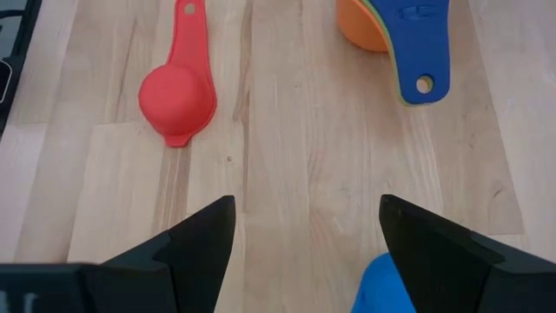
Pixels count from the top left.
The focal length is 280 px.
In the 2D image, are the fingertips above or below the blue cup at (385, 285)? Above.
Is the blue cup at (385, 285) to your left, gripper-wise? No.
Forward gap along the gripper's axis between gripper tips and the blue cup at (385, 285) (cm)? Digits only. 3.5
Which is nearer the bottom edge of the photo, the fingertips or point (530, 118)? The fingertips.
